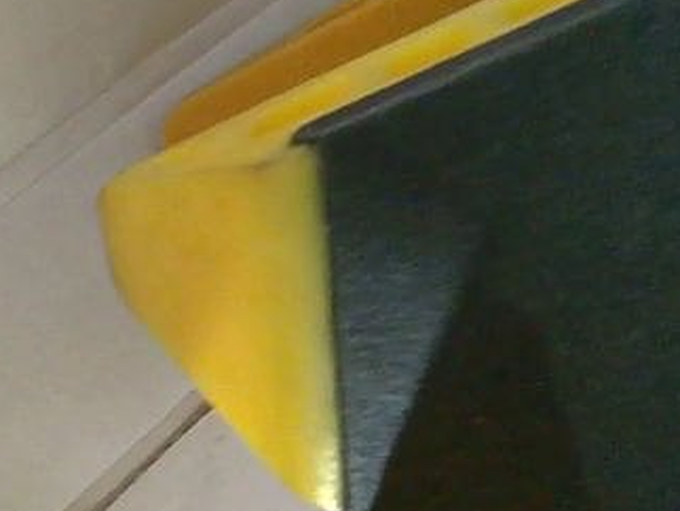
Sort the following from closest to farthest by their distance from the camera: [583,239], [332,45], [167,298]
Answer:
[583,239]
[167,298]
[332,45]

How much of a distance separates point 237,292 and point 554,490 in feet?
0.102

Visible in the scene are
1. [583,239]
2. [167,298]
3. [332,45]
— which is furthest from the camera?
[332,45]

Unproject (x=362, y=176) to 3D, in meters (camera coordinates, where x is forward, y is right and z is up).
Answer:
(0.063, 0.001, 0.006)

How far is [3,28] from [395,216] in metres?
0.070

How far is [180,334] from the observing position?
0.084m

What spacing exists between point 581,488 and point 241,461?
0.074 metres

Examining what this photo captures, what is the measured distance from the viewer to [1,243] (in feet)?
0.350

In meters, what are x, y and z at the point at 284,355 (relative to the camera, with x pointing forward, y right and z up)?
(0.070, -0.005, -0.009)

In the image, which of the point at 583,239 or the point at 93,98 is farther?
the point at 93,98

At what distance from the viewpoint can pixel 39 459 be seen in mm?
111

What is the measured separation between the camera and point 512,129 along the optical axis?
6.0 centimetres

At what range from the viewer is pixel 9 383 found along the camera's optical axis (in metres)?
0.108

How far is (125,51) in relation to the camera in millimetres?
118

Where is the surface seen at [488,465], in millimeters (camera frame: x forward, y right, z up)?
(71, 12, -18)

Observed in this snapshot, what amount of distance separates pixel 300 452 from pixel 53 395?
0.053m

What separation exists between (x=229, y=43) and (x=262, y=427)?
72mm

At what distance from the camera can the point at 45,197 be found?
0.363 feet

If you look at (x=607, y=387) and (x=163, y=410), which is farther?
(x=163, y=410)

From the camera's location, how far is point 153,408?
0.122 m

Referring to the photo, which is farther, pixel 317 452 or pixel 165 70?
pixel 165 70

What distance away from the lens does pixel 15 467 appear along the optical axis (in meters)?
0.109
